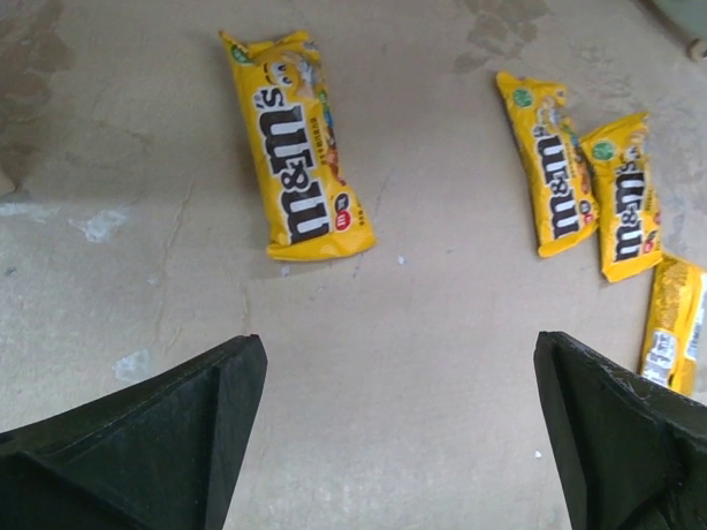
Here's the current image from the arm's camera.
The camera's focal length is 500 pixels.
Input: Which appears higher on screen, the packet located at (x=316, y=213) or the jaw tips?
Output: the packet located at (x=316, y=213)
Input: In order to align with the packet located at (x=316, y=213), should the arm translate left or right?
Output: left
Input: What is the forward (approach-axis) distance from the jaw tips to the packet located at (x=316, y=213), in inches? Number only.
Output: 4.5
